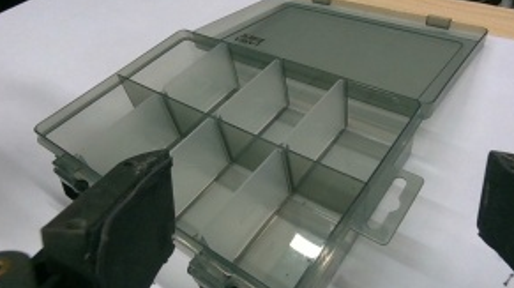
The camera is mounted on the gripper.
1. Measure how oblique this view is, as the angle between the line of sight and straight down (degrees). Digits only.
45
